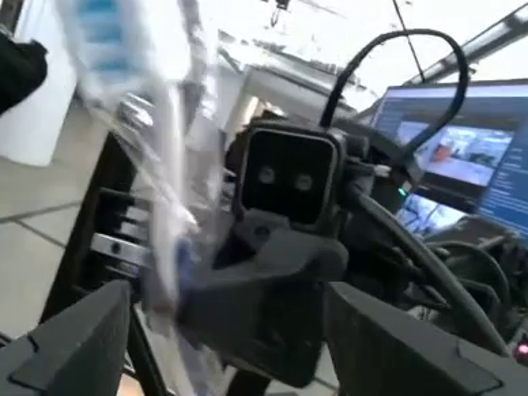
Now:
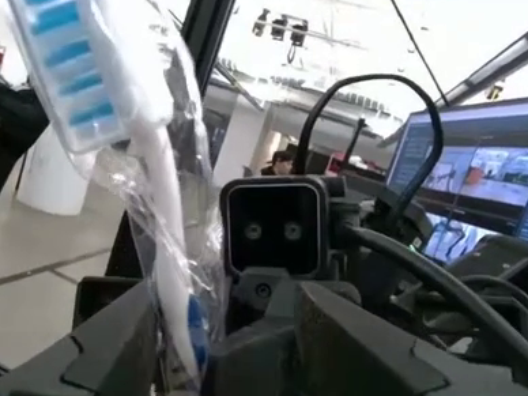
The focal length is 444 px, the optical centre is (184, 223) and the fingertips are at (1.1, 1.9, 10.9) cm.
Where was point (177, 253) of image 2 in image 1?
[173, 201]
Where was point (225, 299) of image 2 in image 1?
[220, 238]
